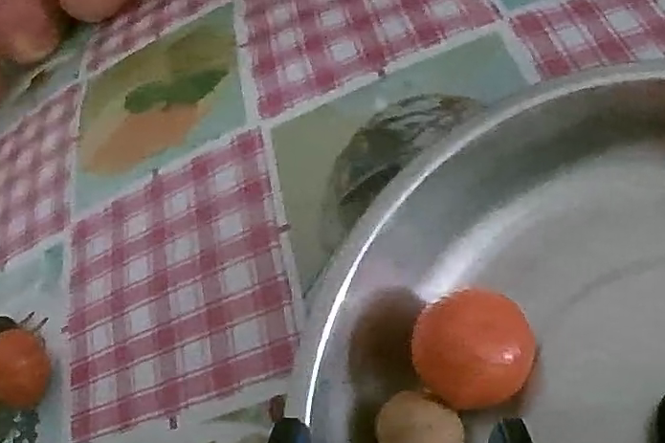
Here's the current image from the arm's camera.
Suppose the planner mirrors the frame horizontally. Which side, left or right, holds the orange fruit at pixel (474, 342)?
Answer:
left
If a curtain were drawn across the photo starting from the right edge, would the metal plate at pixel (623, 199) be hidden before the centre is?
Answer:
yes
